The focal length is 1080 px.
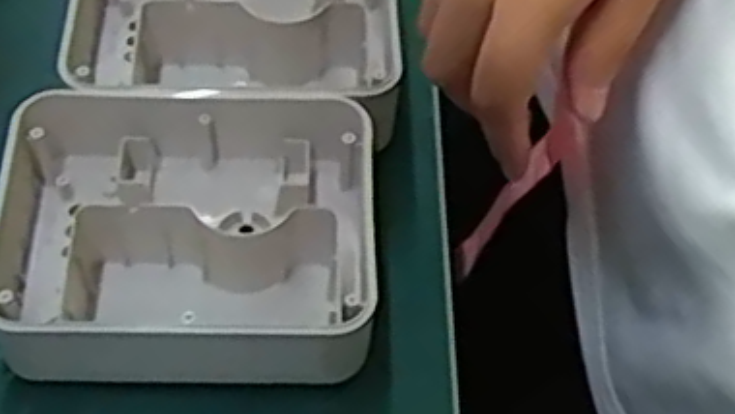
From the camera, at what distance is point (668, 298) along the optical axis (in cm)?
36.4

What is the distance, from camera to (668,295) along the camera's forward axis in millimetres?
362

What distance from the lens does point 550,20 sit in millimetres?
314

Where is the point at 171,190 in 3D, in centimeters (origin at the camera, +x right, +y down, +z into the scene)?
(-7.5, -0.6, 41.0)

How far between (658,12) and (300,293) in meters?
0.154

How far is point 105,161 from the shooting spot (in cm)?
40.9

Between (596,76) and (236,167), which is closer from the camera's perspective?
(596,76)

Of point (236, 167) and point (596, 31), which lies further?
point (236, 167)

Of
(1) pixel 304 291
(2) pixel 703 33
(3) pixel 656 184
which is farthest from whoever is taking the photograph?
(1) pixel 304 291

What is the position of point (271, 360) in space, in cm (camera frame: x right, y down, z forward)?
(-3.3, 5.3, 36.9)

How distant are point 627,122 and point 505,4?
0.073m

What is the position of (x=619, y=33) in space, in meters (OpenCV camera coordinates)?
(0.076, -0.052, 0.326)

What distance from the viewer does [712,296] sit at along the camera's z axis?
32.7cm

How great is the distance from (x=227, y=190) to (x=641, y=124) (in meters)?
0.157

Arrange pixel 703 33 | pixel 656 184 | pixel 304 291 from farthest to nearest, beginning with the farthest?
pixel 304 291 > pixel 656 184 > pixel 703 33

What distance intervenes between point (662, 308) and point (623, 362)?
0.126 ft

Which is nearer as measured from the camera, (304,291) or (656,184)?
(656,184)

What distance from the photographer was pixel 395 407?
0.368 meters

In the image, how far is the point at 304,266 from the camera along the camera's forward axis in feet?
1.277

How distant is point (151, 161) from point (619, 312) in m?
0.183

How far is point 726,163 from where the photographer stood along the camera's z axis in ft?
1.013

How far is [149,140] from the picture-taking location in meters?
0.401
